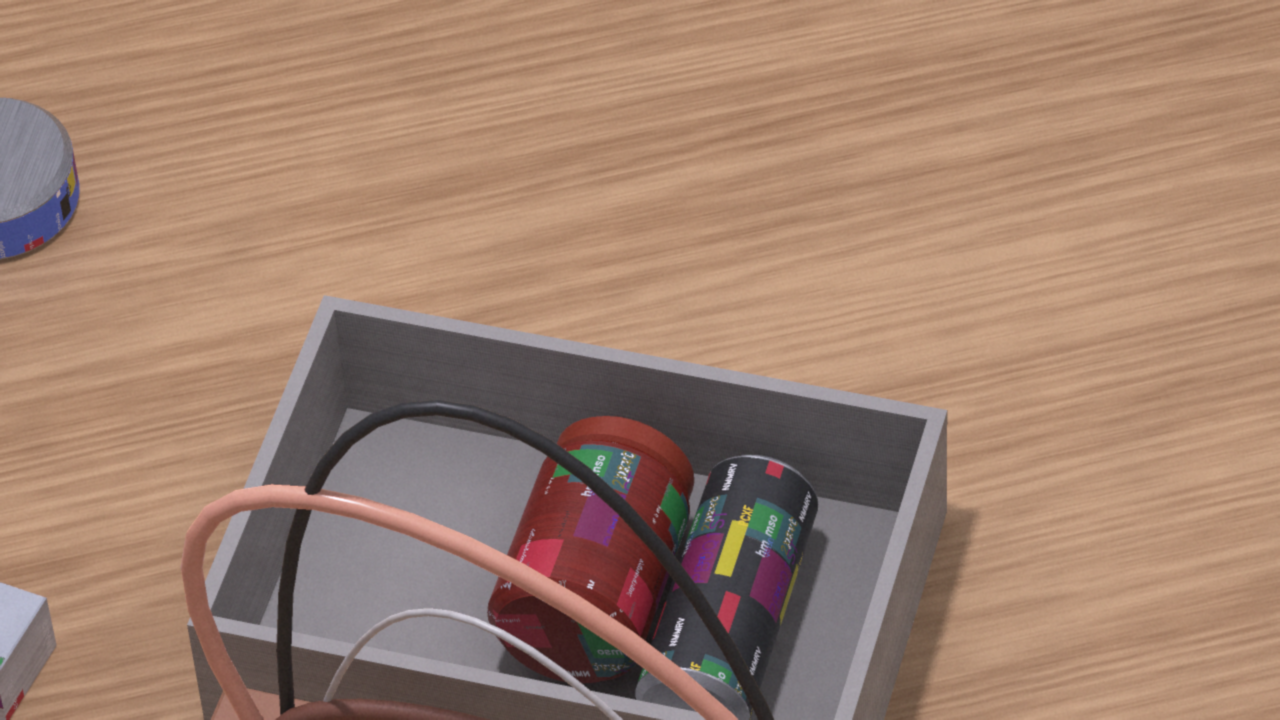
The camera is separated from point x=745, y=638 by 2.3 m.
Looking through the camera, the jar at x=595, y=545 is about 2.3 m away.
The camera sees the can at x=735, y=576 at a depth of 2.3 m.
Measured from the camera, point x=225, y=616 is 2.3 m away.
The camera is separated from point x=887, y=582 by 2.3 m.
